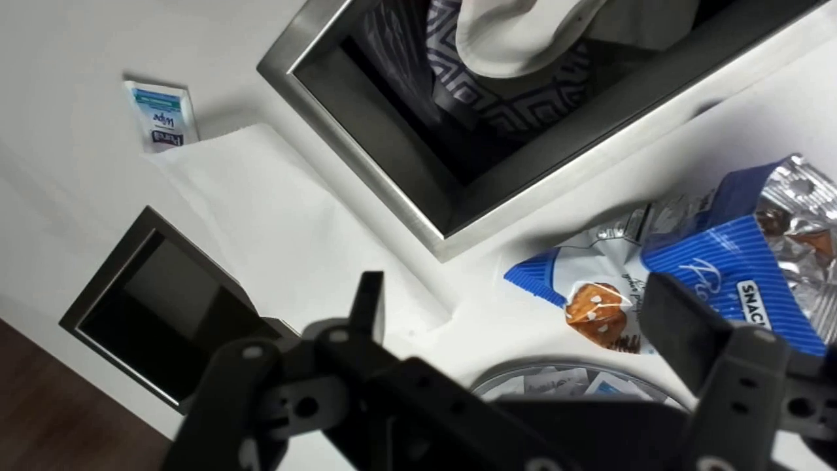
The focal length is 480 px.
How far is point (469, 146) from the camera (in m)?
0.518
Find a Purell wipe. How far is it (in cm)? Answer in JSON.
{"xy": [161, 103], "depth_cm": 34.7}
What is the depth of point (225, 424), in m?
0.086
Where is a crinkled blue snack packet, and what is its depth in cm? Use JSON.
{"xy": [742, 241], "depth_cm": 22.0}
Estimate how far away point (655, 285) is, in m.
0.152
